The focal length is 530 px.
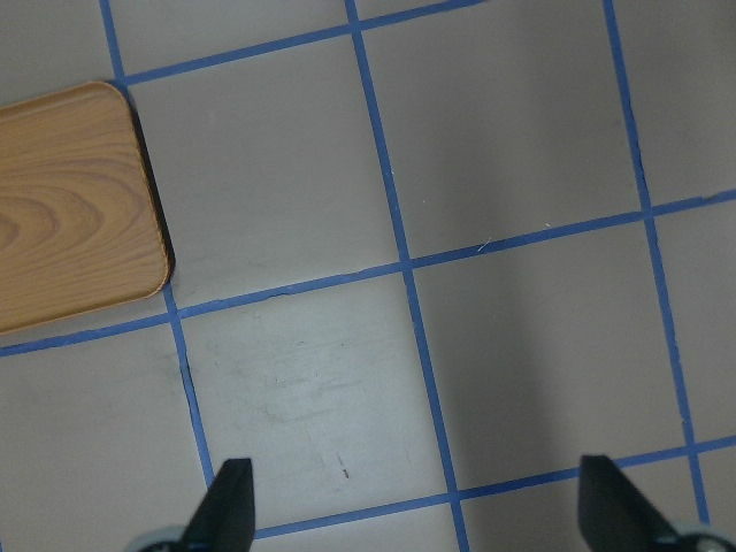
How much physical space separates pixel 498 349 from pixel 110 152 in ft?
1.424

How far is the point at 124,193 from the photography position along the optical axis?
0.534 metres

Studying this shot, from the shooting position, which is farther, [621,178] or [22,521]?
[22,521]

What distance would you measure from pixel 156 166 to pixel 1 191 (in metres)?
0.162

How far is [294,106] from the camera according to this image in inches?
20.80

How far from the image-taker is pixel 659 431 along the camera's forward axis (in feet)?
1.738

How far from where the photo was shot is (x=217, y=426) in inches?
21.46

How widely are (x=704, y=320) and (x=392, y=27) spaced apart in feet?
1.379

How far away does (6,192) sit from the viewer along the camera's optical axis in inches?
21.22

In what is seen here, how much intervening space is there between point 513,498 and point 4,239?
0.579 metres

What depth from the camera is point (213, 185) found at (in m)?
0.534

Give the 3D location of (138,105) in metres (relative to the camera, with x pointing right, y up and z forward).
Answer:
(-0.233, 0.173, 0.533)

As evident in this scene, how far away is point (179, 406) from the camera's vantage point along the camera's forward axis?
1.790 ft

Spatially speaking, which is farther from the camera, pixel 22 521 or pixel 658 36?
pixel 22 521

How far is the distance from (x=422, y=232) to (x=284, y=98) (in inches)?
7.52

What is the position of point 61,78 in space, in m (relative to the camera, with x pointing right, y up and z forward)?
(-0.311, 0.201, 0.535)

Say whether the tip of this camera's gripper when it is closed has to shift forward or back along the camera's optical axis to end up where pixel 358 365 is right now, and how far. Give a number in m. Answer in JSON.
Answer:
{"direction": "forward", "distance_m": 0.377}

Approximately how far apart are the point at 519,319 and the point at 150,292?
370mm

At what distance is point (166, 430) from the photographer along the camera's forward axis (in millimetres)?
547

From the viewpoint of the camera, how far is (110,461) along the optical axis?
551mm

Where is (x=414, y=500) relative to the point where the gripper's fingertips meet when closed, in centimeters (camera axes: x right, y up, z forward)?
(3.2, -16.9, 38.1)

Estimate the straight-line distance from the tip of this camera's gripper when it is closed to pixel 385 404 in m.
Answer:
0.384

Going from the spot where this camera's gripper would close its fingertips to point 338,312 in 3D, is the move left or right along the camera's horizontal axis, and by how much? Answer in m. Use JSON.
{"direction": "left", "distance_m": 0.045}

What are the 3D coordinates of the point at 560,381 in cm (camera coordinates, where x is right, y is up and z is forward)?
(18.9, -10.3, 53.1)
